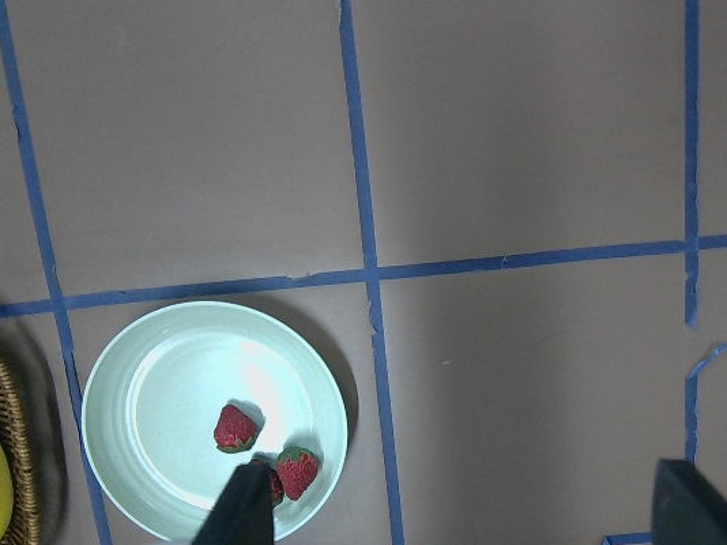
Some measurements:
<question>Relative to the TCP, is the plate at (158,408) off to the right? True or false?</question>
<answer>false</answer>
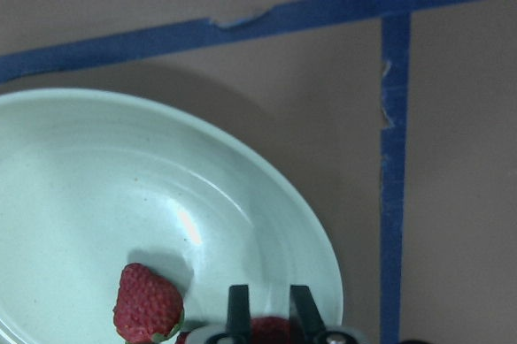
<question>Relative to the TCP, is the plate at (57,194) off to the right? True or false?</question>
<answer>false</answer>
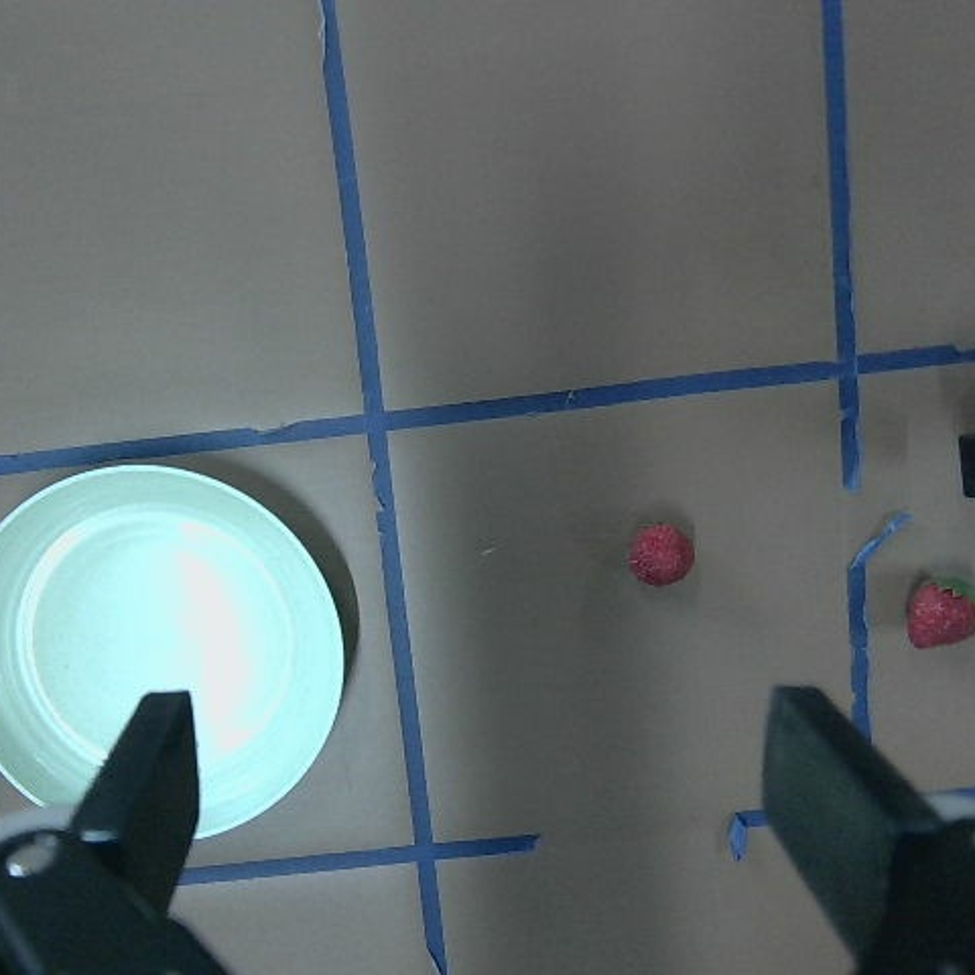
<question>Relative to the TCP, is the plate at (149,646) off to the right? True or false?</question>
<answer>false</answer>
